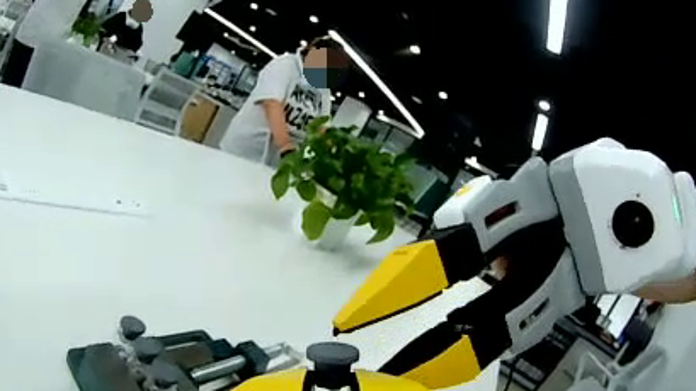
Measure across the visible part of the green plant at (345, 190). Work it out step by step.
True size ≈ 28.8 cm
Endpoints: (282, 158), (394, 216)
Size in the image = √((394 − 282)² + (216 − 158)²) = 126 px
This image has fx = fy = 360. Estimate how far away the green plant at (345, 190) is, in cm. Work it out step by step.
Distance = focal length × true size / size in the image = 360 × 28.8 / 126 = 82.3 cm
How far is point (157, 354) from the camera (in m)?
0.198
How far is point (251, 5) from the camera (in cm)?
542.9
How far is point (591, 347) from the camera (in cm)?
197.9
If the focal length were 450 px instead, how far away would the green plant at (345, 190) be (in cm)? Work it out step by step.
Distance = focal length × true size / size in the image = 450 × 28.8 / 126 = 102.9 cm
